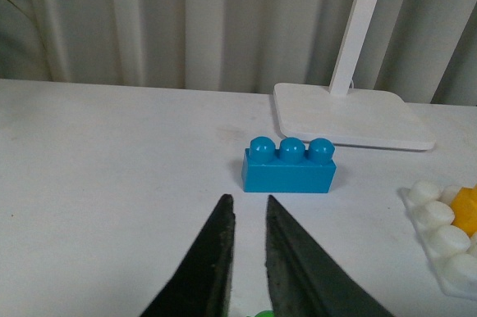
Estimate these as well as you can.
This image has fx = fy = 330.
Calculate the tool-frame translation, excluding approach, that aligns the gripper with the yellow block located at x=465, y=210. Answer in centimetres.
23.5 cm to the right and 14.6 cm down
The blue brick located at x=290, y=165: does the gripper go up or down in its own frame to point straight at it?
Down
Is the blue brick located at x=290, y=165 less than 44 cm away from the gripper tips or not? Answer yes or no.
Yes
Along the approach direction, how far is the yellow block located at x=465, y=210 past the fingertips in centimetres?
About 16.2 cm
